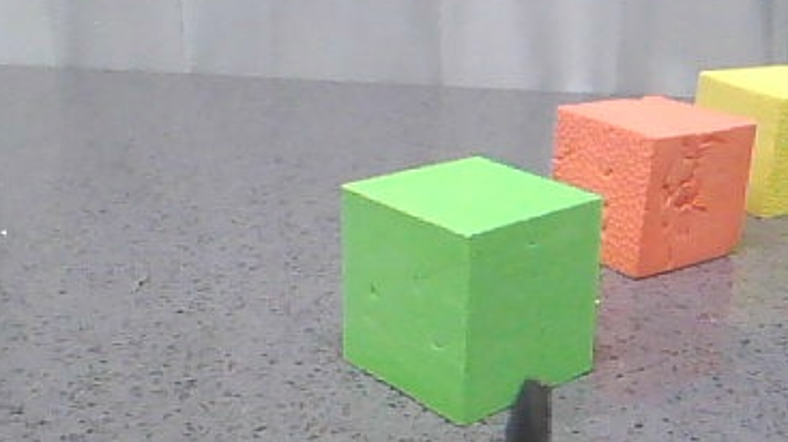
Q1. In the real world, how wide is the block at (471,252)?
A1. Approx. 8.3 centimeters

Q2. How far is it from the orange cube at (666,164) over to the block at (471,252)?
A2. Approx. 15.0 centimeters

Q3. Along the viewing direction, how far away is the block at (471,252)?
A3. Approx. 29.9 centimeters

